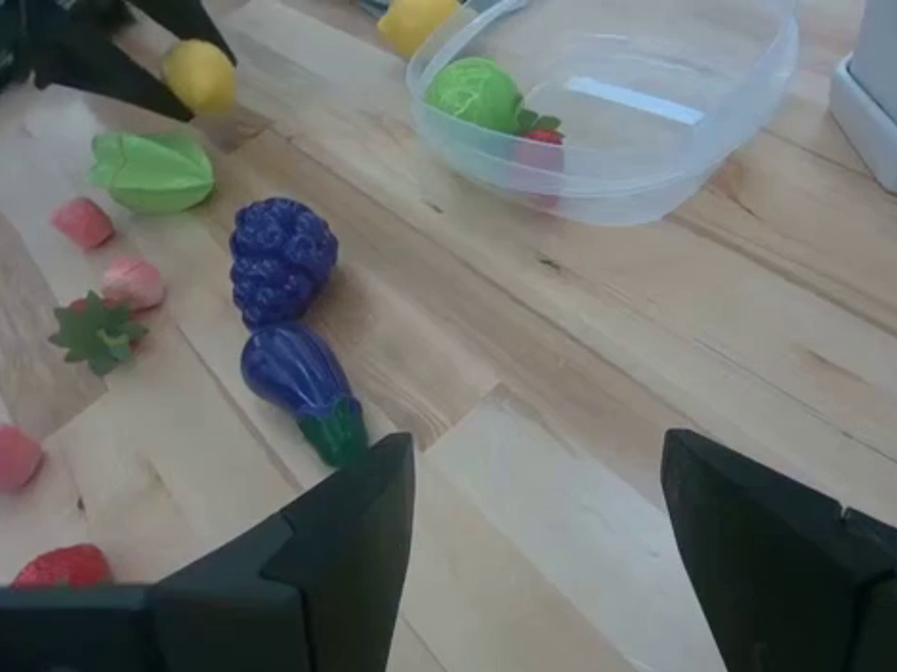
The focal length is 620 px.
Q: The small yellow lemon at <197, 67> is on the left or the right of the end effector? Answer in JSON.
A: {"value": "left"}
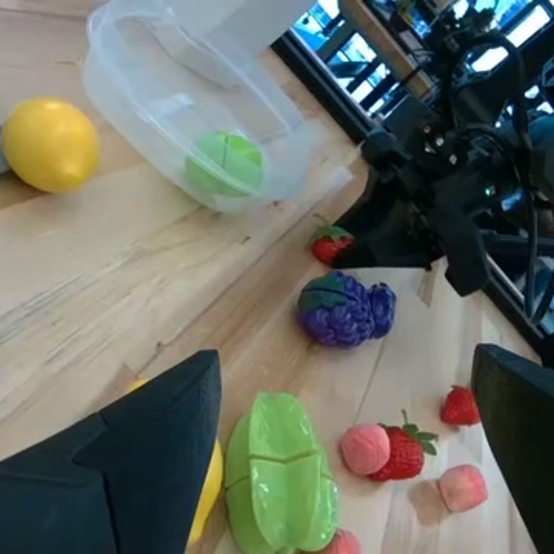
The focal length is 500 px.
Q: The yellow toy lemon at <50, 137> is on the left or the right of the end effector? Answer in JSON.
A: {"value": "left"}
